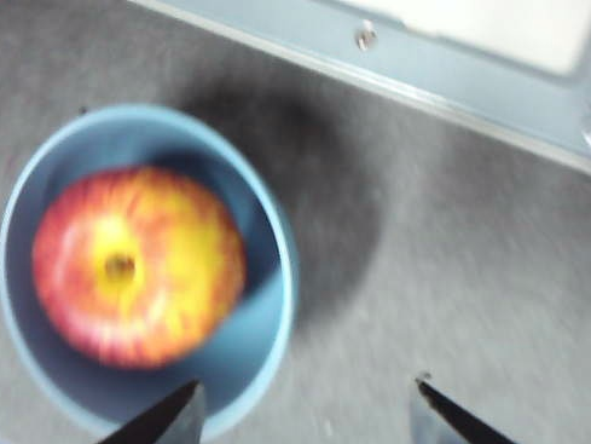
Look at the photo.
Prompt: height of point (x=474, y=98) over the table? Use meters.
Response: Approximately 0.015 metres.

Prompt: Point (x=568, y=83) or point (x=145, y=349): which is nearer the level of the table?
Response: Point (x=568, y=83).

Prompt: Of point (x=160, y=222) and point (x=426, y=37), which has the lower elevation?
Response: Point (x=426, y=37).

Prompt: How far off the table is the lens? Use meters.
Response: Approximately 0.228 metres.

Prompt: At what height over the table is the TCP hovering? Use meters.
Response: Approximately 0.105 metres.

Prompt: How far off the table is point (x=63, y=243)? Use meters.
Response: Approximately 0.063 metres.

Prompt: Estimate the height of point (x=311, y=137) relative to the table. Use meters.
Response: Approximately 0.000 metres.

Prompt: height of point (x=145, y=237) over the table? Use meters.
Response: Approximately 0.064 metres.

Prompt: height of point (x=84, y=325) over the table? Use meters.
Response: Approximately 0.065 metres.

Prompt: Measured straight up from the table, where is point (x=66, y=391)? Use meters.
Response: Approximately 0.057 metres.

